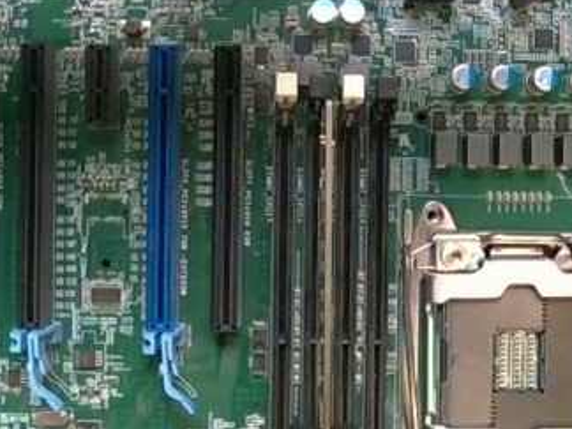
**Question:** How far is it from the cpu socket at (519,353) over to point (122,11)? Use cm.
**Answer:** 17.3

**Question:** Let me know the depth of the cpu socket at (519,353). Use cm.
**Answer:** 23.2

**Question:** Estimate how far from the lens point (539,323) is. Use cm.
**Answer:** 23.2

